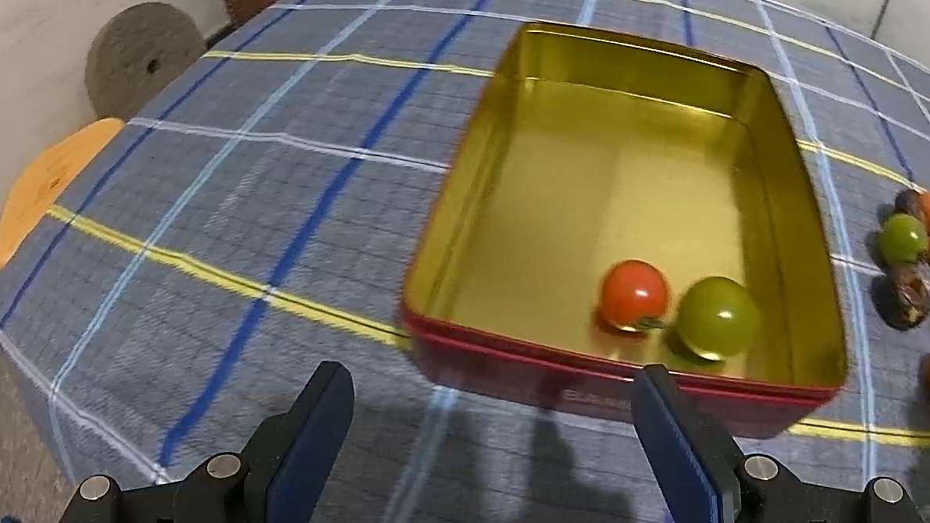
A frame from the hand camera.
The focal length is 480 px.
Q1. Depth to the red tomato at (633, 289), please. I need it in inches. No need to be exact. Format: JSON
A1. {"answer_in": 8}

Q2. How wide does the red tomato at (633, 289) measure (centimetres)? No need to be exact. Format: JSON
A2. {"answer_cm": 3}

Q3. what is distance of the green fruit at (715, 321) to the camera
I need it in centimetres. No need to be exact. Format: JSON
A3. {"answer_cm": 18}

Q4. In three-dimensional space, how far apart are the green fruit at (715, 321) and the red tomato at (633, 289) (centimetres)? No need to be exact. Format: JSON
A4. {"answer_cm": 4}

